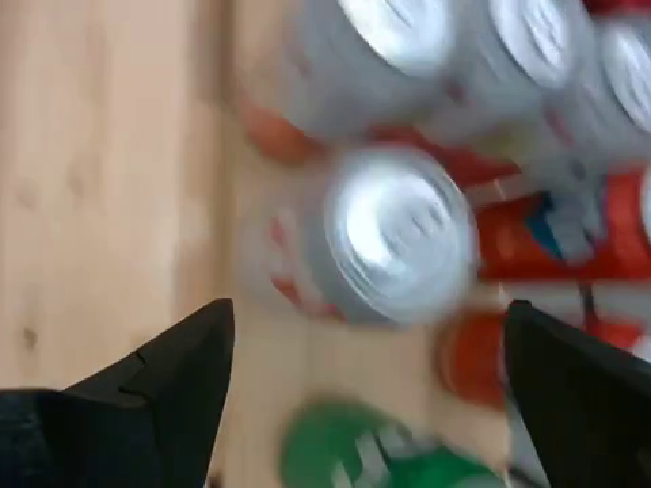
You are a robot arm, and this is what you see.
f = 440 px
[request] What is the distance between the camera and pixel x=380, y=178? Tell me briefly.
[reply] That's 0.143 m.
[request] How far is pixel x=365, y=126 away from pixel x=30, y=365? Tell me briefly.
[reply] Around 0.217 m, point to point.
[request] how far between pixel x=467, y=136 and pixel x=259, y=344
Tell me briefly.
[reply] Around 0.156 m, point to point.
